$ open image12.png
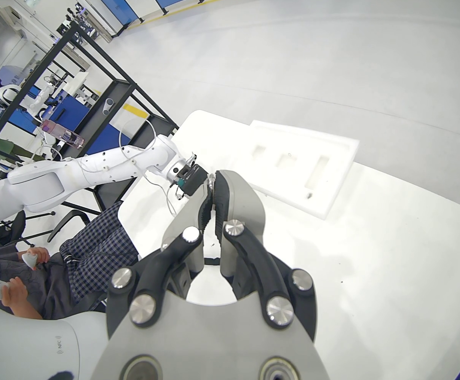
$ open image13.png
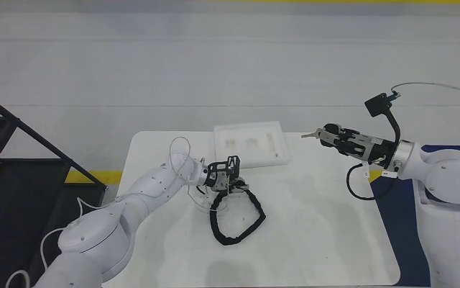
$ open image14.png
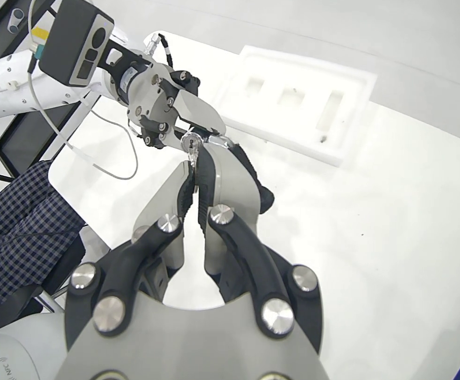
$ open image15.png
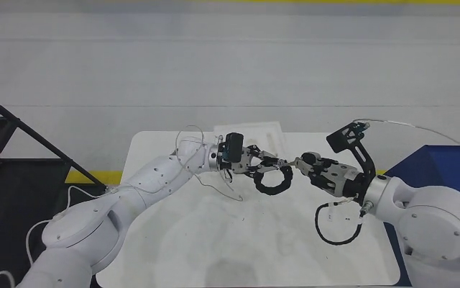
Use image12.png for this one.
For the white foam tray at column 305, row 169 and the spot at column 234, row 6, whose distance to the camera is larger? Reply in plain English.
The spot at column 234, row 6, by depth.
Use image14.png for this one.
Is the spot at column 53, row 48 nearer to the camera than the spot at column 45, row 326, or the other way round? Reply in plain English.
the spot at column 53, row 48
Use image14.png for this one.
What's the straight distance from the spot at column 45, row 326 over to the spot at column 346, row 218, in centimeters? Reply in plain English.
Just about 58.0 cm.
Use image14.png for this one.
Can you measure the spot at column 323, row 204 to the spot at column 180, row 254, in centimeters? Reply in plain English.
It's about 43.3 cm.
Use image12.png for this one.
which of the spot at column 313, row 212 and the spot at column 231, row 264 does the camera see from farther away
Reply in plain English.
I think the spot at column 313, row 212.
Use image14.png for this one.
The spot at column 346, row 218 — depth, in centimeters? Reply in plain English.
Looks like 45.8 cm.
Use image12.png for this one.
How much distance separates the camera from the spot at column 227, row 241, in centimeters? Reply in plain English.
About 8.4 cm.
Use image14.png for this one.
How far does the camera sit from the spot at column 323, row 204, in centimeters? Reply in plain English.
47.0 cm.
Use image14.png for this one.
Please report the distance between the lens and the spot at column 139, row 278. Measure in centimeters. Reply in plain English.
The spot at column 139, row 278 sits about 6.7 cm away.
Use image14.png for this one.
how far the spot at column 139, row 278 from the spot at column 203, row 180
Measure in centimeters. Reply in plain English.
Around 5.8 cm, point to point.
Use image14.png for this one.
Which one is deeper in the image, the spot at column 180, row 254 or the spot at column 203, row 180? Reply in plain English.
My answer is the spot at column 203, row 180.
